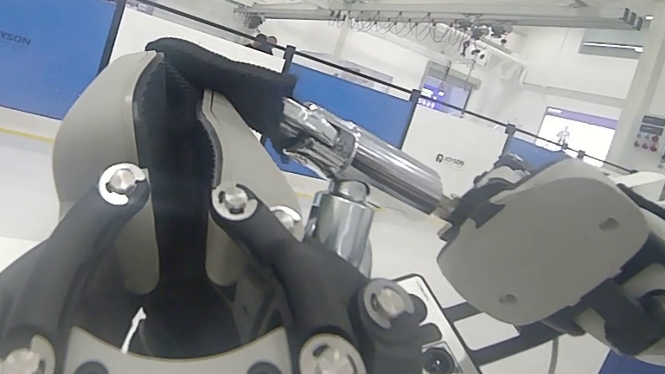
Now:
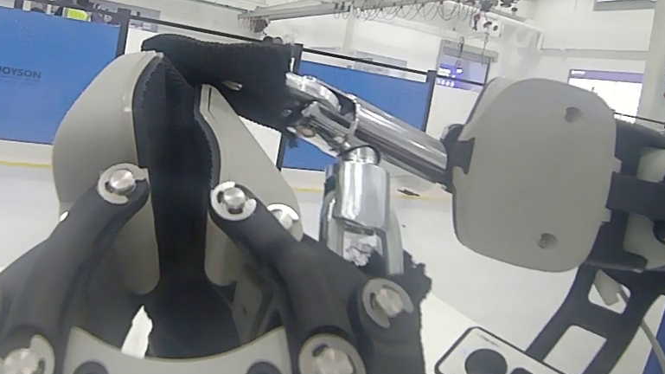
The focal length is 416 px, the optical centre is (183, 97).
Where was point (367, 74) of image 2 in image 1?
[352, 84]
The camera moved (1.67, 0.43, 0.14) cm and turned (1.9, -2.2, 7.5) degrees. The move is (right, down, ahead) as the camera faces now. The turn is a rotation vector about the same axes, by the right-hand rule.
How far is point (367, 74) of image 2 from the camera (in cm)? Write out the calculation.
Match in image 1: (352, 84)
Lens distortion: small
With the camera's turn undone = (352, 84) rotated by (-1.9, 2.2, -7.5) degrees = (368, 74)
Disparity in x = 368 - 367 = 1 px, too small to triangulate
Depth by eye ~ 334.2 cm
